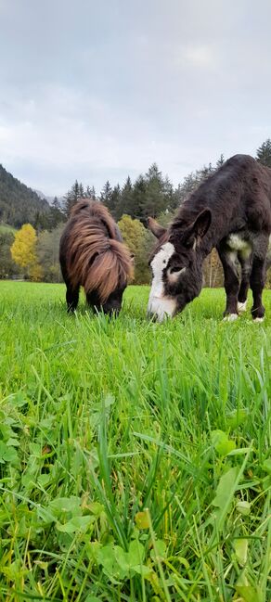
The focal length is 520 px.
deeper object, the point at (68, 470) vs the point at (123, 265) ... point at (123, 265)
deeper object, the grazing animal seen at (94, 258) vs the point at (101, 378) ... grazing animal seen at (94, 258)
the point at (243, 217) distance to camera (m) ... 4.36
Distance (the grazing animal seen at (94, 258), the point at (101, 378)) (m) ... 2.01
